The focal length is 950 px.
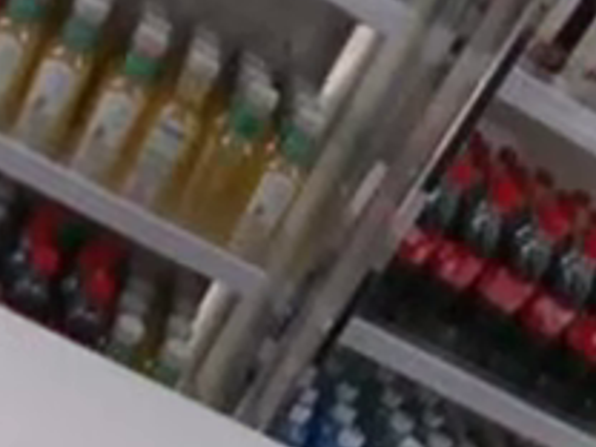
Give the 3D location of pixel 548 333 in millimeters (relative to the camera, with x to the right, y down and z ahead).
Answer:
(317, 143, 1265)

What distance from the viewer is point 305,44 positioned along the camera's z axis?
56.98 inches

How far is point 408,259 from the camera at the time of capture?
121.2 cm

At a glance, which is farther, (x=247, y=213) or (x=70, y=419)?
(x=247, y=213)

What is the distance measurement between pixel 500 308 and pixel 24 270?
1.987ft

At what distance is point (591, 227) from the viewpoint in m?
1.397

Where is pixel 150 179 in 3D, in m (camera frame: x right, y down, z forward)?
(-0.180, -0.053, 1.132)

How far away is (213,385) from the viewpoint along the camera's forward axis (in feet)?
3.900

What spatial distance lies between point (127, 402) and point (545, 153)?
43.20 inches

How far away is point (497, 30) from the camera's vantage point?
101.2cm

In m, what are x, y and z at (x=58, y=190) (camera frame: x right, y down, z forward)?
(-0.288, -0.039, 1.112)

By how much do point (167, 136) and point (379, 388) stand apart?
53.2 centimetres

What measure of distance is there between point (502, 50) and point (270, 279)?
373 mm

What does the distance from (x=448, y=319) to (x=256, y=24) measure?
516 mm

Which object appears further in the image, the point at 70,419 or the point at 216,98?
the point at 216,98

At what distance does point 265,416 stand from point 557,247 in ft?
1.452

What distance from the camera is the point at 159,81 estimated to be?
1129 mm

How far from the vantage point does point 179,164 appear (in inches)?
45.25

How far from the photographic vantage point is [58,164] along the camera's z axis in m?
1.107

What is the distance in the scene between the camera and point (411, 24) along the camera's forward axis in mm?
1106
